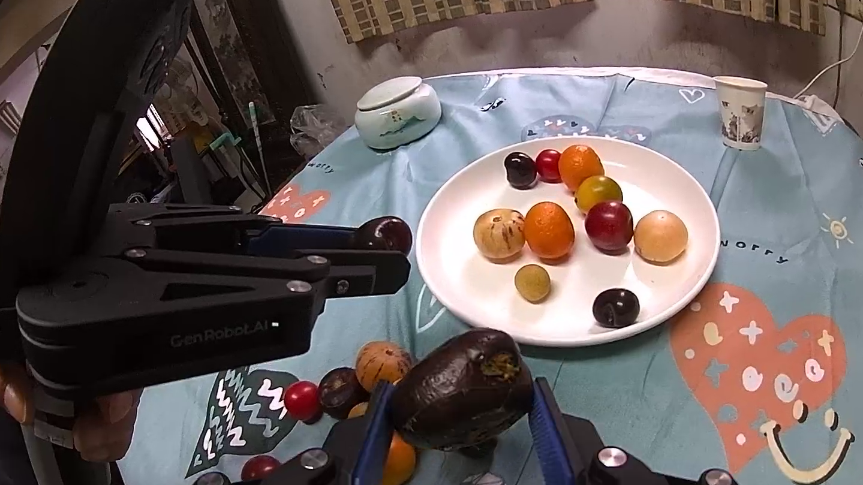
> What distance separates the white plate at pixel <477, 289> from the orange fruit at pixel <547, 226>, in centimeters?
7.3cm
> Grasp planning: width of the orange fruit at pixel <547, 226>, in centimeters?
3.8cm
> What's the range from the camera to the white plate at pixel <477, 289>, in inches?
11.5in
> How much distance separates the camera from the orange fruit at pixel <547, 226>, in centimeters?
26.8cm
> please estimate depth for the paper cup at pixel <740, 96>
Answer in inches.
10.9in
